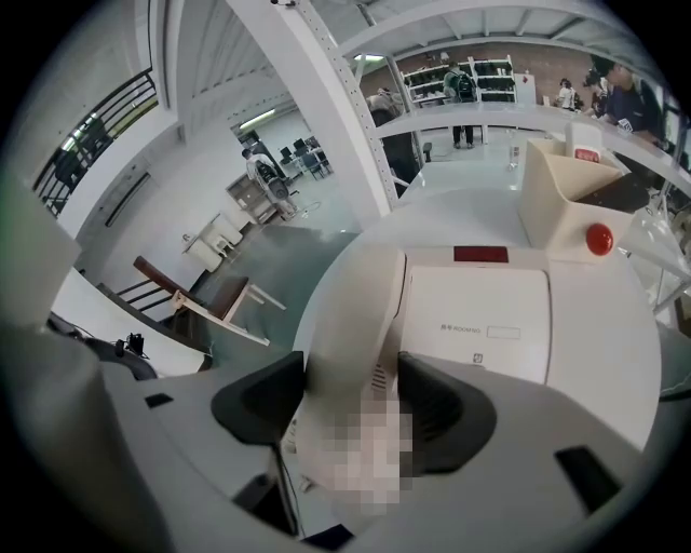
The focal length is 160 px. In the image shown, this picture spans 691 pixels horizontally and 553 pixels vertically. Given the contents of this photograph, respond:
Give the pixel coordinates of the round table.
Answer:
(615, 355)

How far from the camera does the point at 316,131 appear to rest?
65.8 centimetres

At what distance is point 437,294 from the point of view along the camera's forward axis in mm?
107

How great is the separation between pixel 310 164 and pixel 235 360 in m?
5.293

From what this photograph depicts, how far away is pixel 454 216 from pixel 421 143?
50.40 inches

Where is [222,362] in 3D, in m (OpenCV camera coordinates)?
(-1.188, 0.825, 1.202)

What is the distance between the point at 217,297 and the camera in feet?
3.278

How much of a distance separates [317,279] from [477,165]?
152.4 centimetres

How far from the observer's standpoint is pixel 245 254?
2.638 m

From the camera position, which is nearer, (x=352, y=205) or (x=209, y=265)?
(x=352, y=205)

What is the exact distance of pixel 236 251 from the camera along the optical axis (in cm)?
303.9

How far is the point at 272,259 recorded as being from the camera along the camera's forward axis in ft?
6.612

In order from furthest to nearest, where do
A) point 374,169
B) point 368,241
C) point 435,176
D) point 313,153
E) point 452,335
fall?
point 313,153 → point 435,176 → point 374,169 → point 368,241 → point 452,335

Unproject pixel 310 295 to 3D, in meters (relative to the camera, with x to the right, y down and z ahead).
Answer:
(-0.316, 0.168, 1.310)

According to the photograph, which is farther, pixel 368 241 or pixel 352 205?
pixel 352 205

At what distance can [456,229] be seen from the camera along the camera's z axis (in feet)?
0.633

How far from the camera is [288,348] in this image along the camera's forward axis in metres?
1.039

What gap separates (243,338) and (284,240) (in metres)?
1.456

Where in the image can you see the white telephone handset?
(362, 307)
